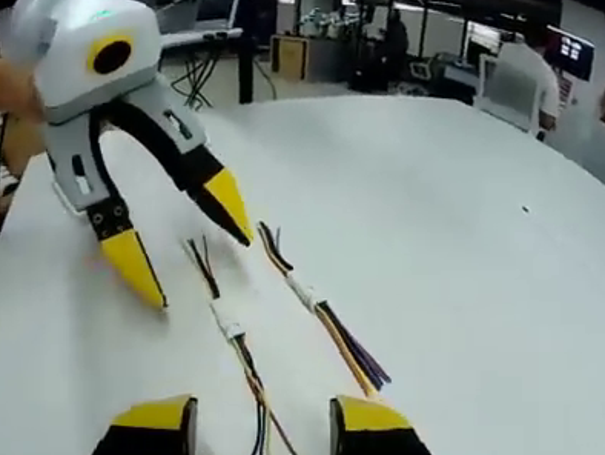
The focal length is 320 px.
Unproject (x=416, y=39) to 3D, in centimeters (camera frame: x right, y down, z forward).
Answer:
(182.0, -285.7, 409.8)

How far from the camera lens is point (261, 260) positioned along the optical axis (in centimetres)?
24.1

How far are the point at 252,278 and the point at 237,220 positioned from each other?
0.05 meters

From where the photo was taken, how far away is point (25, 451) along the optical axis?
0.303ft

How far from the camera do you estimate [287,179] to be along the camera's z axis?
0.35 m

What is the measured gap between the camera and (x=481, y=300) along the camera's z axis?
0.736 ft

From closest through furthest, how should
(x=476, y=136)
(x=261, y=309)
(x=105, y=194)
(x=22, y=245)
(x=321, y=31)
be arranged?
(x=105, y=194) < (x=261, y=309) < (x=22, y=245) < (x=476, y=136) < (x=321, y=31)

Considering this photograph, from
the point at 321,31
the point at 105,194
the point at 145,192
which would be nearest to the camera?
the point at 105,194

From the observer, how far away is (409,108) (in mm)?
719

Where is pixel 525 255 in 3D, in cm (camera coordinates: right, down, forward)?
(23.7, 2.3, 28.0)

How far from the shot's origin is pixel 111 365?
0.15 metres

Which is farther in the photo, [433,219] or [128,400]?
[433,219]

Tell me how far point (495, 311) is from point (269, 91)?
365.5 cm

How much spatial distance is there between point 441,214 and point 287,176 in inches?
6.81

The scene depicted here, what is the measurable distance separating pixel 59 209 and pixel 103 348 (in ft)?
0.69

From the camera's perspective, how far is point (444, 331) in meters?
0.20

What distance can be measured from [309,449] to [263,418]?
1.14 inches

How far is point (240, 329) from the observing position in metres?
0.18

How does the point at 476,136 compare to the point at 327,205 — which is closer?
the point at 327,205

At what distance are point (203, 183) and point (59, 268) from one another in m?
0.15

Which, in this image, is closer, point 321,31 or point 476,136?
point 476,136

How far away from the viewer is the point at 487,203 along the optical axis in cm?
36.0

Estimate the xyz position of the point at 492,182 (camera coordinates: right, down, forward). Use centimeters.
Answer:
(28.4, -7.2, 41.9)
